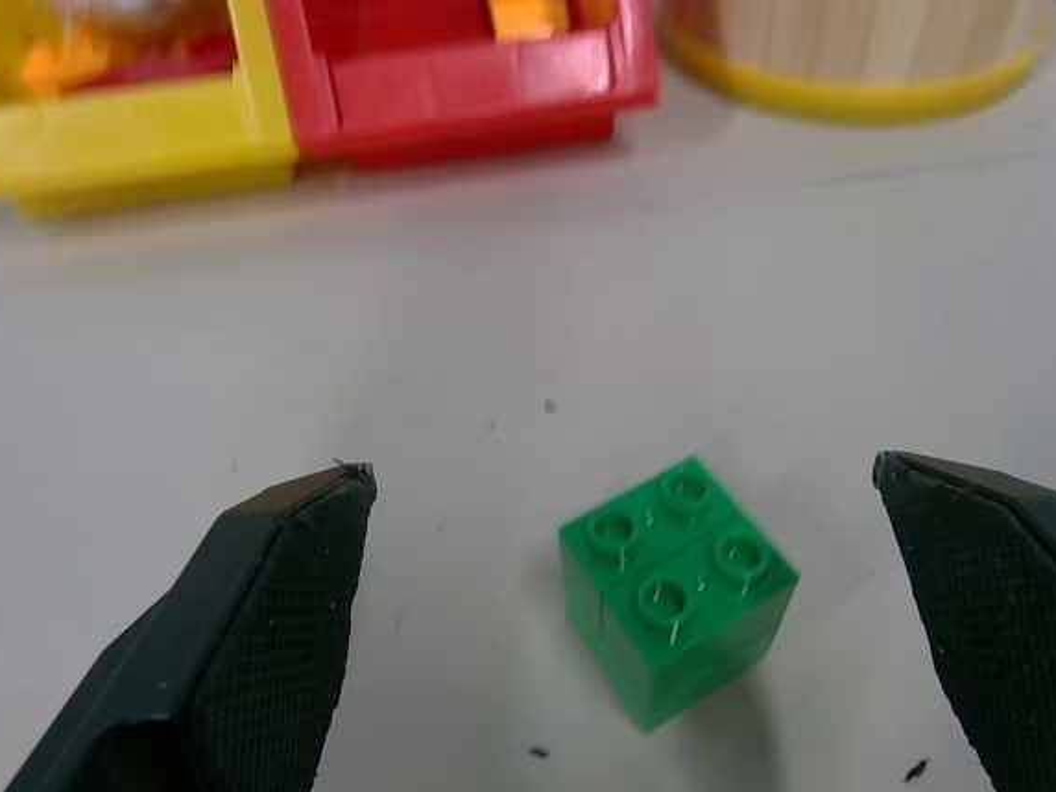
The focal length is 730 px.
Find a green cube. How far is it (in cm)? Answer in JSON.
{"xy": [678, 589], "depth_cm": 12.0}
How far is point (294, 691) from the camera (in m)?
0.072
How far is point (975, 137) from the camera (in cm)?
27.5
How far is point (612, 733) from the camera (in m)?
0.135
